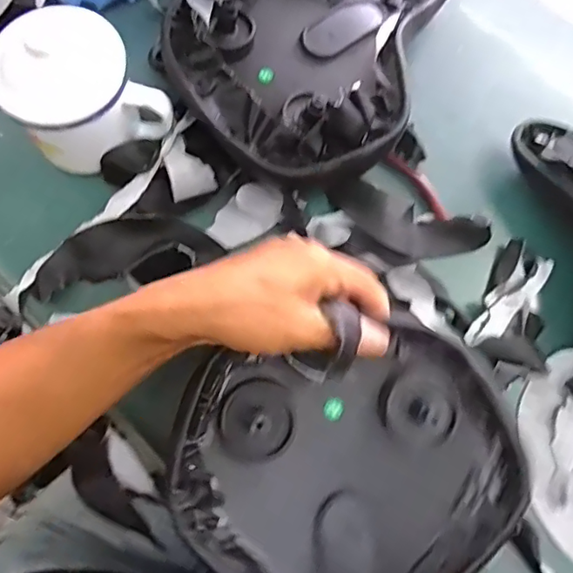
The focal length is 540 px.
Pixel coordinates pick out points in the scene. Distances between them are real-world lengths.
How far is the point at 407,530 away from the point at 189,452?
0.12 meters

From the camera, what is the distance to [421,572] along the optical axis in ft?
0.98

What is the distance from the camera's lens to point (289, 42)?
0.38m

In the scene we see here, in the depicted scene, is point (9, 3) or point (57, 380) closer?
point (57, 380)

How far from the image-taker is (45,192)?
413 millimetres

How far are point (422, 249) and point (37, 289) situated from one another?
10.86 inches

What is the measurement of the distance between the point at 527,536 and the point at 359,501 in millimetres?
131

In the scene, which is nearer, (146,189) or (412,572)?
(412,572)

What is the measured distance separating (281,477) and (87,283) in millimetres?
190

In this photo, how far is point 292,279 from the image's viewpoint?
286 mm

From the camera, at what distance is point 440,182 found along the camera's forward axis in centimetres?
42.4

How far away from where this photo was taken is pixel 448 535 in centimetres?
29.9

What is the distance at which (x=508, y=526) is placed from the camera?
29.2 centimetres

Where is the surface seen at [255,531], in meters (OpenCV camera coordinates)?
(-0.016, 0.124, 0.297)

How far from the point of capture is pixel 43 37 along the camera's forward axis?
0.30 metres

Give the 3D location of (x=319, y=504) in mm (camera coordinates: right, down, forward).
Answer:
(17, 115, 307)

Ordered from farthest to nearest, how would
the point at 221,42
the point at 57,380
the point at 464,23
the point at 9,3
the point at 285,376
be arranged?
the point at 464,23 → the point at 9,3 → the point at 221,42 → the point at 285,376 → the point at 57,380

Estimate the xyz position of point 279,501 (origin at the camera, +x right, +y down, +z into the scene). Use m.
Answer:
(-0.004, 0.112, 0.304)

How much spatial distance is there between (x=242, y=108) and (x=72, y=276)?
0.544ft

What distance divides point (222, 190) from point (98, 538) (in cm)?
29.8

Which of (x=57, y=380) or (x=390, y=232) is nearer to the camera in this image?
(x=57, y=380)

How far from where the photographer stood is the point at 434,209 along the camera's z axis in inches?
15.79

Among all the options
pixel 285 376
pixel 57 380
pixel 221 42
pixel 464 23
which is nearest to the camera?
pixel 57 380
